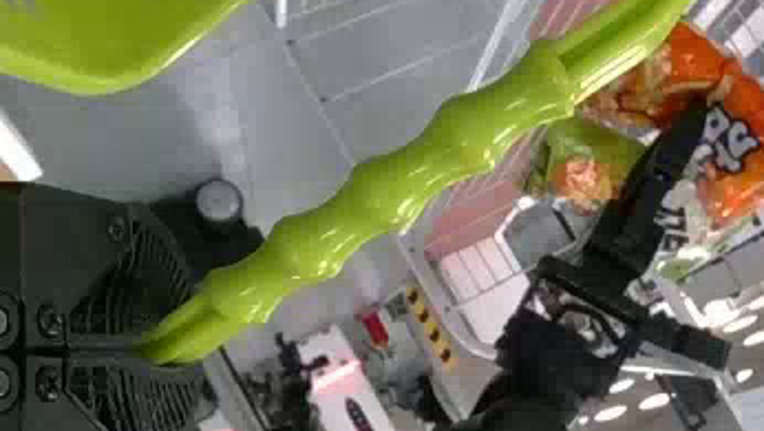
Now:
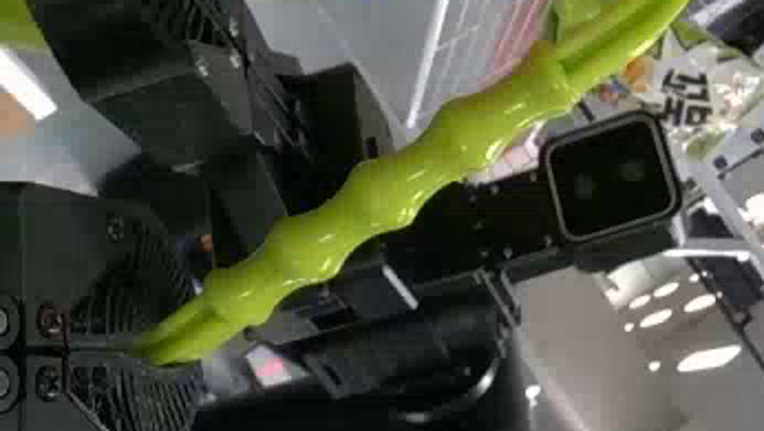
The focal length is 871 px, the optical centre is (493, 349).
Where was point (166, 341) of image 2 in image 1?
on the gripper
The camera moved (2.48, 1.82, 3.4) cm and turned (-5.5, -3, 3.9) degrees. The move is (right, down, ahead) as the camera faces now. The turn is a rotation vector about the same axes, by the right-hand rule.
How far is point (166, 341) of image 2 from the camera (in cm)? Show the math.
Match in image 1: it moves with the camera, so can't triangulate
Depth ≈ 17.3 cm
